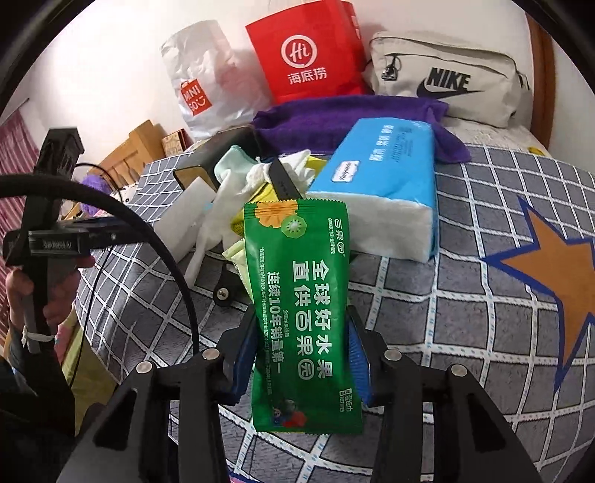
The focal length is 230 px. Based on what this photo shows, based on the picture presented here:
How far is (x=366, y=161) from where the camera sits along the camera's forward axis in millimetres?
153

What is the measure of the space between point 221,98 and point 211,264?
17.86 inches

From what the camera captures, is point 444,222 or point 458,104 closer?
point 444,222

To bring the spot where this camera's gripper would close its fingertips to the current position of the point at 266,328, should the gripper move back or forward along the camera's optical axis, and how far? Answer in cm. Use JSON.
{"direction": "back", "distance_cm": 3.1}

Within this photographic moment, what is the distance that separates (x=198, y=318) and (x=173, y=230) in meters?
0.085

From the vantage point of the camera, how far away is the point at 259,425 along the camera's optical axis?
87 mm

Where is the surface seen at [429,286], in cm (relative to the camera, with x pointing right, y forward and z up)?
(8.7, 13.8, -2.3)

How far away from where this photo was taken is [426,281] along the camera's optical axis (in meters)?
0.141

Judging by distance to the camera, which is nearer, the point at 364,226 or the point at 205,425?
the point at 205,425

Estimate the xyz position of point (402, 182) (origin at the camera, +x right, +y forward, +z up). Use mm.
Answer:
(64, 132, 45)

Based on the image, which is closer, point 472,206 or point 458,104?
point 472,206

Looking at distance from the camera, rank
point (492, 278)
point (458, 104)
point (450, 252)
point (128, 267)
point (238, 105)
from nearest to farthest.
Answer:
point (492, 278), point (450, 252), point (128, 267), point (458, 104), point (238, 105)

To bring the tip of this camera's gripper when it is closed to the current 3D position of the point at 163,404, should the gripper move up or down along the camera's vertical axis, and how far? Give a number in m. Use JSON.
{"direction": "down", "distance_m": 0.017}

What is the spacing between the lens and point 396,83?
1.059ft

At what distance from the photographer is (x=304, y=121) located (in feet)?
1.335

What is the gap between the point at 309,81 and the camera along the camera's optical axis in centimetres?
40.6

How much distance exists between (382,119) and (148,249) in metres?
0.326

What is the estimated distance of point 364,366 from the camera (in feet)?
0.243

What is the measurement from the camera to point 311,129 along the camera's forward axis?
0.278 meters

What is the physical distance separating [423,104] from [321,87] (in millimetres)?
224

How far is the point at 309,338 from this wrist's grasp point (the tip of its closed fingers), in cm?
3.1

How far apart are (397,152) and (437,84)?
0.320 meters

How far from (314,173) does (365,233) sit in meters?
0.079

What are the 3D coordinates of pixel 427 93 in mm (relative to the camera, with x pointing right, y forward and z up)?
(233, 302, 298)

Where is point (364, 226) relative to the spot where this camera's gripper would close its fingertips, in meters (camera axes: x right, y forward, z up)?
(0.042, 0.024, 0.055)

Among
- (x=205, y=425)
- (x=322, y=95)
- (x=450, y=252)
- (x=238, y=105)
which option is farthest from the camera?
(x=238, y=105)

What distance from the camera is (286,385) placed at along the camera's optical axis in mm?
93
